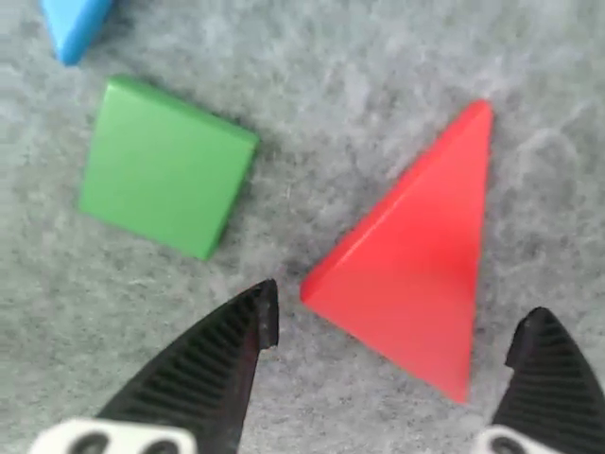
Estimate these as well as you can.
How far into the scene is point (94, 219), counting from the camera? approximately 12.0 centimeters
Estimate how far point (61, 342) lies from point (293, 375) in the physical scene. approximately 7.6 centimeters
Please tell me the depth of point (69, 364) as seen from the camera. approximately 14.3 centimeters
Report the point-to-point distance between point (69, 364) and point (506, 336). approximately 14.5 centimeters
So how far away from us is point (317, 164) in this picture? approximately 11.4 centimeters
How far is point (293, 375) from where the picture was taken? approximately 14.6 centimeters
